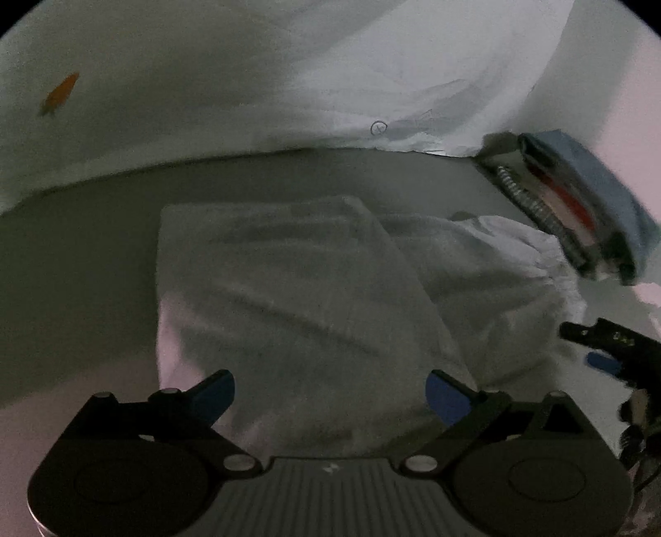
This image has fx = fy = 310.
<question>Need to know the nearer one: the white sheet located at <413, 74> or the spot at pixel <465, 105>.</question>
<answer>white sheet located at <413, 74></answer>
